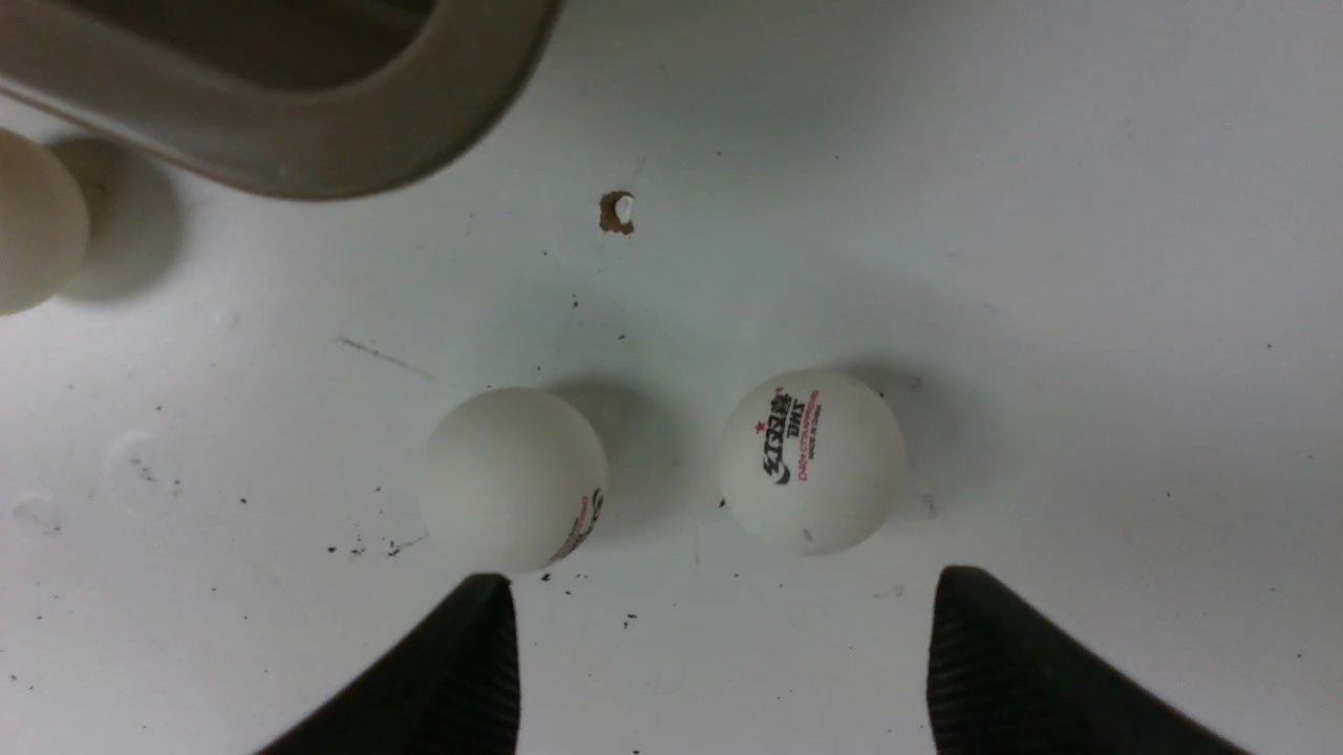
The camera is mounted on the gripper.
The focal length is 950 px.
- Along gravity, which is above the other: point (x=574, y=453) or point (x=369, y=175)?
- point (x=369, y=175)
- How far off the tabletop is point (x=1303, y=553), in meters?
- 0.000 meters
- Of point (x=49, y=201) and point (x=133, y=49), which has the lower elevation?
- point (x=49, y=201)
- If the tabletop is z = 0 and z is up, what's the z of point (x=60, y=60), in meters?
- 0.091 meters
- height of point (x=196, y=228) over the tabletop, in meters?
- 0.000 meters
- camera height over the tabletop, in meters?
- 0.221 meters
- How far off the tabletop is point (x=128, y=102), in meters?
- 0.091 meters
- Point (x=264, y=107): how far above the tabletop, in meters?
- 0.091 meters
